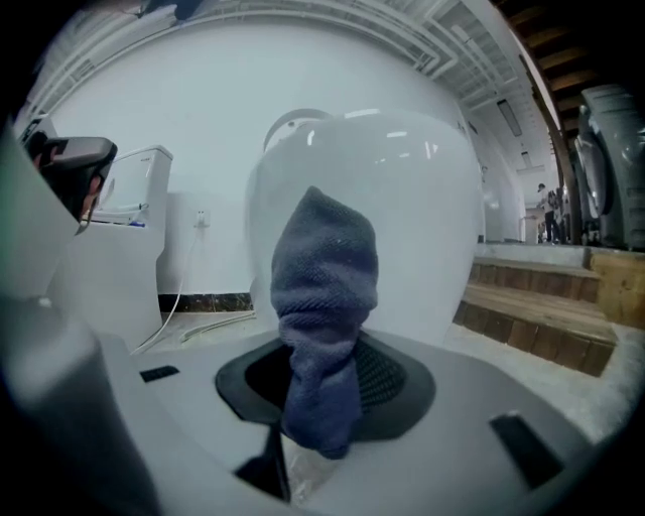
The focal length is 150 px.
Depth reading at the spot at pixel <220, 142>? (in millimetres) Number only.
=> 536
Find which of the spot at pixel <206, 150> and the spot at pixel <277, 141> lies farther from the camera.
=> spot at pixel <206, 150>
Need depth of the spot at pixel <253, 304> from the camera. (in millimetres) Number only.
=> 636
